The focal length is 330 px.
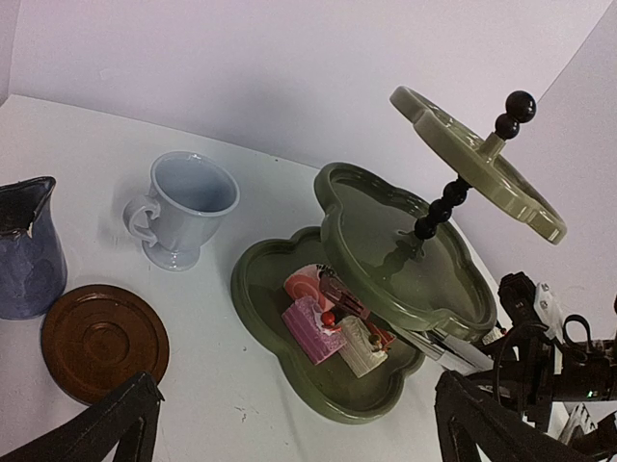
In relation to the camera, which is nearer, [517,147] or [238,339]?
[238,339]

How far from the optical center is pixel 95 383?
0.642 feet

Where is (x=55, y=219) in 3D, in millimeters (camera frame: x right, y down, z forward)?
(-253, -6, 274)

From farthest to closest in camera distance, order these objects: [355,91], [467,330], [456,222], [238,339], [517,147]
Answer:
[456,222] > [517,147] > [355,91] > [238,339] > [467,330]

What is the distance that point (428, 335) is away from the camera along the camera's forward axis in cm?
27.7

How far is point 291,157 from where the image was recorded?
0.630m

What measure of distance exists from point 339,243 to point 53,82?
19.30 inches

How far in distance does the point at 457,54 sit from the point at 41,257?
0.720 meters

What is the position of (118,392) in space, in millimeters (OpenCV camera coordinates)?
(-51, 47, 74)

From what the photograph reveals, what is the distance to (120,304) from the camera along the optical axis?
0.252 meters

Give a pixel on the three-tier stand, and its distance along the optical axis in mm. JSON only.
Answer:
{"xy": [386, 250], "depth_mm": 292}

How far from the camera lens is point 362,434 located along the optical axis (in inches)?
11.40

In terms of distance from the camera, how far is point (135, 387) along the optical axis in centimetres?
7.9

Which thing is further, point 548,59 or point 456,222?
point 456,222

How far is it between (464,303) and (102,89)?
0.568 metres

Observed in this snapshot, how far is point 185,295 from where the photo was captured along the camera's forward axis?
12.11 inches

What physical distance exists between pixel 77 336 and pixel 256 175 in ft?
1.222

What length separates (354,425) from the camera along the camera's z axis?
0.293 metres
